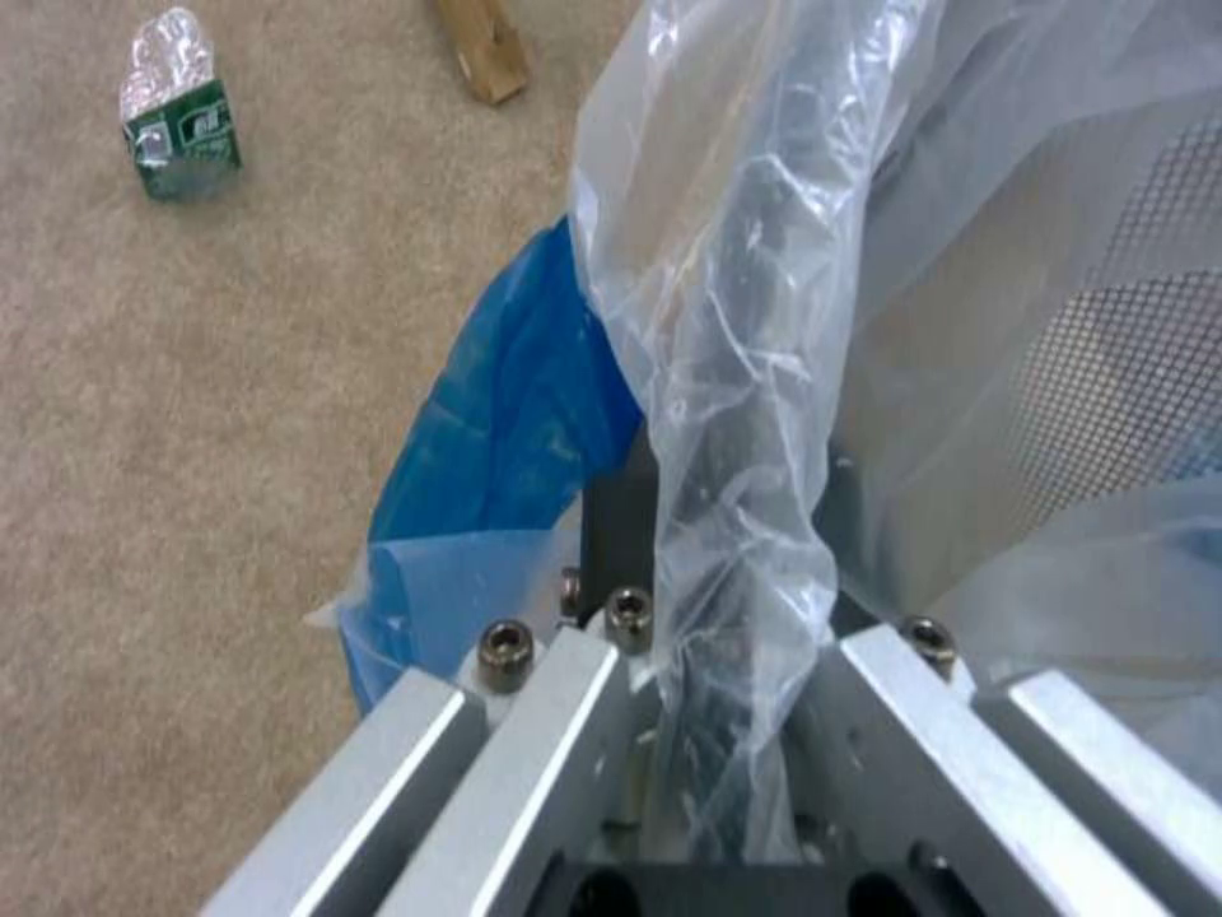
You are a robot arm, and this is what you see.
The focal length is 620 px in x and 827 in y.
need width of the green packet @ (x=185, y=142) 3.1 inches
